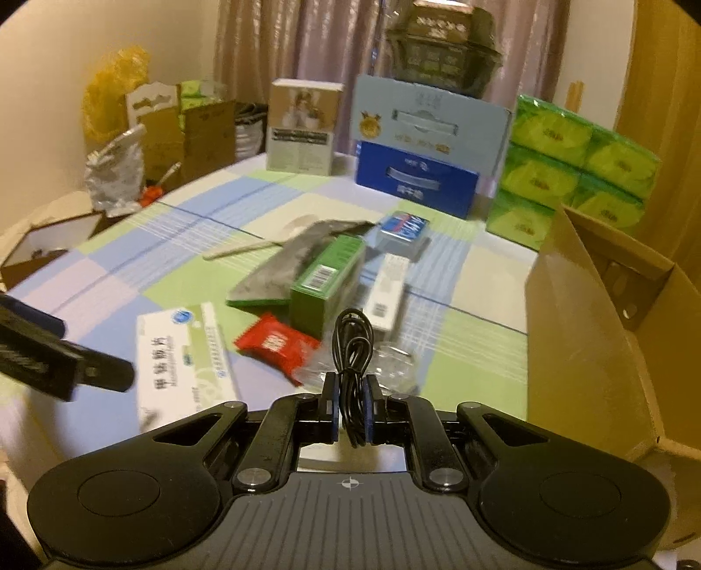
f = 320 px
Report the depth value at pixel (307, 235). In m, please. ~0.317 m
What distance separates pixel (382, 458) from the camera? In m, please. ~0.204 m
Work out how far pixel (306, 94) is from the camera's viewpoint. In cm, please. ~50.8 cm
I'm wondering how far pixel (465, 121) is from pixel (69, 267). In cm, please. ~62.0 cm
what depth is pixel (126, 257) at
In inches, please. ~13.5 in
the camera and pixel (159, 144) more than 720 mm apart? yes
